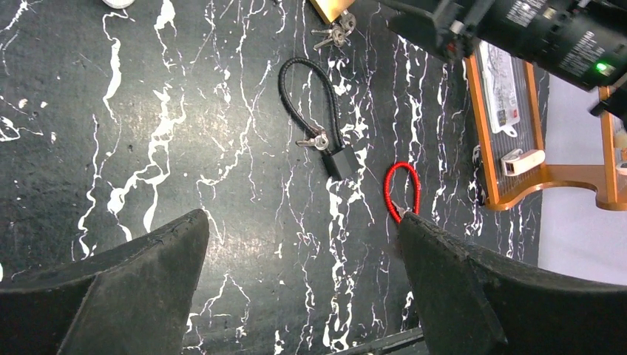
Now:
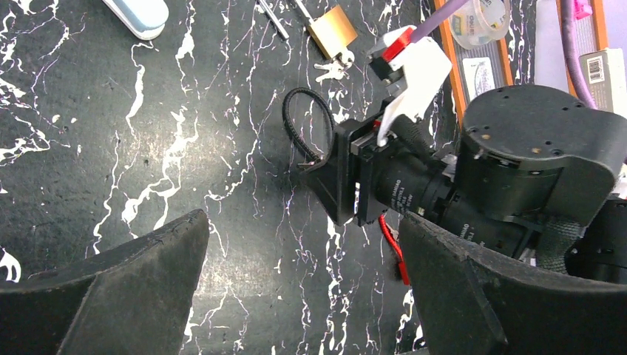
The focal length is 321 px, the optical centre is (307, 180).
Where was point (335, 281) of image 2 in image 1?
[339, 263]
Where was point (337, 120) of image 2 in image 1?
[338, 93]
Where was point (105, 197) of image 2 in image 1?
[87, 187]
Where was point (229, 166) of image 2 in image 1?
[222, 148]
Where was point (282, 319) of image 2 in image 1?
[285, 303]
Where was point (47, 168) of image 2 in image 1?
[19, 159]
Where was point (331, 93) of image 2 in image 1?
[331, 62]
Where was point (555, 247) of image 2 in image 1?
moved
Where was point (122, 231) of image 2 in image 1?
[109, 223]
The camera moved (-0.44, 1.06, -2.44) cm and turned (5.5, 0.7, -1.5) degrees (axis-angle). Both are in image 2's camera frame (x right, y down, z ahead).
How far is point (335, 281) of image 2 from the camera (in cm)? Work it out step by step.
Match in image 1: (339, 263)
Lens distortion: small
Without the rotation = (339, 263) rotated by (-5.5, -0.7, 1.5) degrees = (333, 297)
Shift in y = 297 - 281 = 16 px
Pixels from centre = 297 - 180 = 117 px
Depth = (focal length * move down - pixels from centre * move ahead) / shift = (321 * 1.06 - 117 * (-2.44)) / 16 = (340.26 - (-285.48)) / 16 = 625.74 / 16 = 39.1 cm
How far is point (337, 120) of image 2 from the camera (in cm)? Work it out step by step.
Match in image 1: (338, 93)
Lens distortion: small
Without the rotation = (338, 93) rotated by (-5.5, -0.7, 1.5) degrees = (335, 126)
Shift in y = 126 - 120 = 6 px, too small to triangulate
Depth by eye: about 40.2 cm
